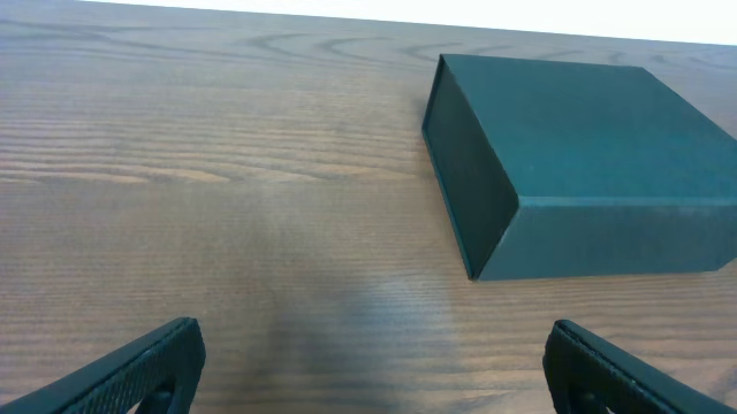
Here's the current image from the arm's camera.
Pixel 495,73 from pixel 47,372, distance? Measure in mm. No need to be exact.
358 millimeters
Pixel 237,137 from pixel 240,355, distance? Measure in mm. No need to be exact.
204 millimeters
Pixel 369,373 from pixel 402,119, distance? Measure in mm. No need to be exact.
263 millimeters
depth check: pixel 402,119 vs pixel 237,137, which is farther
pixel 402,119
